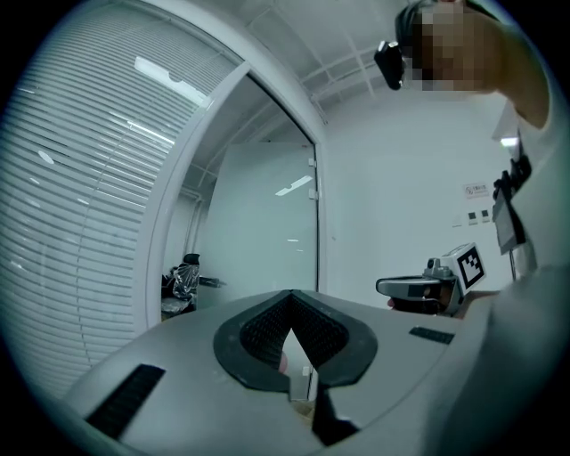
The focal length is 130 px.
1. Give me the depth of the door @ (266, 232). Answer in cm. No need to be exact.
92 cm
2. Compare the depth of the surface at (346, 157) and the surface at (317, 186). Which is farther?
the surface at (346, 157)
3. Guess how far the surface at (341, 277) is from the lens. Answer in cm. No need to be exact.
101 cm
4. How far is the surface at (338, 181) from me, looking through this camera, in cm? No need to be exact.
125 cm
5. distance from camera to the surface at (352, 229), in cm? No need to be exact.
106 cm
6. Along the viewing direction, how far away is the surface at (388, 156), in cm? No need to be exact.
97 cm
